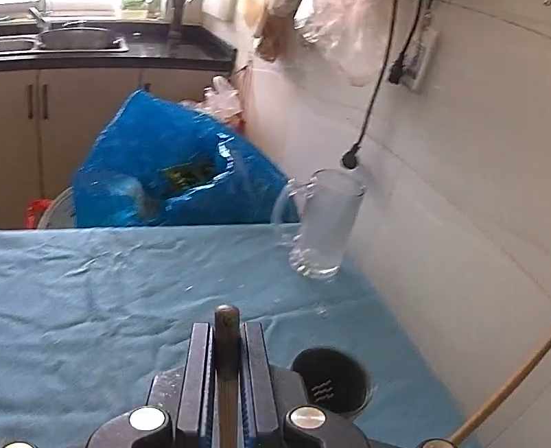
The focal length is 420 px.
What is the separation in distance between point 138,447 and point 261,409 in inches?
1.06

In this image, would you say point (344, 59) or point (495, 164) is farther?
point (344, 59)

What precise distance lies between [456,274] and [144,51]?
4.263 feet

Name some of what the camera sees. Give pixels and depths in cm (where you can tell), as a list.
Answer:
- utensil holder [331, 383]: 39.4 cm
- glass mug [324, 224]
- bench [40, 317]: 44.8 cm
- black counter [40, 60]: 118.5 cm
- bag [163, 169]: 91.1 cm

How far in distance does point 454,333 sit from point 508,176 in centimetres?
26.4

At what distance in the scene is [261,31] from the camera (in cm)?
104.6

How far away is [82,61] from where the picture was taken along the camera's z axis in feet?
4.119

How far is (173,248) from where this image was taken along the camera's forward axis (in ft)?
2.058

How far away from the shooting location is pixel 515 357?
51.9cm

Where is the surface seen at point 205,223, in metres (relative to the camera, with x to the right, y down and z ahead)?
(-0.125, -0.001, 0.747)

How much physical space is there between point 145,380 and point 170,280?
0.566 ft

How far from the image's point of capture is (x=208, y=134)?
90.3 cm

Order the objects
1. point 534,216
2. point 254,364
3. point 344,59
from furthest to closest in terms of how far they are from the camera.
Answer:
1. point 344,59
2. point 534,216
3. point 254,364

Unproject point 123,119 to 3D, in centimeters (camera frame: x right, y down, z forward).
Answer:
(-30.2, -21.1, 78.8)

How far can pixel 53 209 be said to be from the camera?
0.896 metres

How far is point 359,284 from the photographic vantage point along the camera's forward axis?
25.98 inches

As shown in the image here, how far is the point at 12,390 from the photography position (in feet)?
1.165
